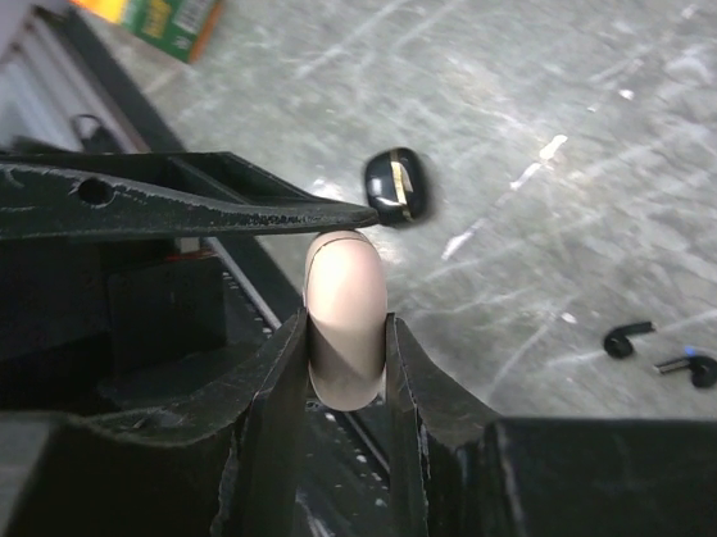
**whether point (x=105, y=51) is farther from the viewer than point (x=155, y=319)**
Yes

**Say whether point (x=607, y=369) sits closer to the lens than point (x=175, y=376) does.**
No

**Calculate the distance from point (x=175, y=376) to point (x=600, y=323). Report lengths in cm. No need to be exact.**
About 25cm

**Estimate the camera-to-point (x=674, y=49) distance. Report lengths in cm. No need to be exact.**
About 29cm

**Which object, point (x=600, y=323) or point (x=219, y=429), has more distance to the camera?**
Point (x=600, y=323)

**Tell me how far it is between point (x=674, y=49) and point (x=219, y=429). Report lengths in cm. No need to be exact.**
About 34cm

